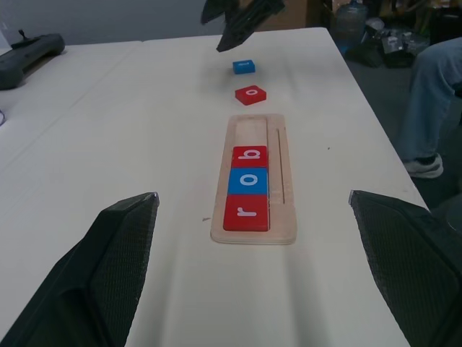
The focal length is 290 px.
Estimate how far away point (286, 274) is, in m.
0.174
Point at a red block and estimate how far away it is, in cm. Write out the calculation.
Location: (249, 95)
Edges: (238, 98), (264, 91)
Apparent size = sqrt((264 - 238)^2 + (98 - 91)^2) = 27 px
True size: about 3.3 cm
Distance from the camera = focal length * true size / apparent size = 290 * 3.3 / 27 = 35.4 cm
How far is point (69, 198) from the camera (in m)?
0.241
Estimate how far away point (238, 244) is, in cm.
19.4
